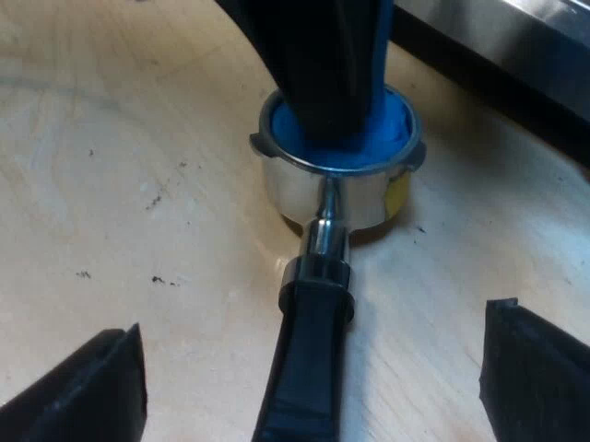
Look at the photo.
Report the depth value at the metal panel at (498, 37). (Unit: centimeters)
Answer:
24.5cm
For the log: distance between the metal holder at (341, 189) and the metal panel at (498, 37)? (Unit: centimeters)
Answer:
11.1cm
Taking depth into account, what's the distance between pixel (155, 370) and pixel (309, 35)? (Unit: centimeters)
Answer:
11.9cm
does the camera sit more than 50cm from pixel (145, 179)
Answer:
nope
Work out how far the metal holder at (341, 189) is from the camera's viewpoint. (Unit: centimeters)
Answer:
19.5cm
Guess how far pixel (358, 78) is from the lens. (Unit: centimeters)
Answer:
16.8cm
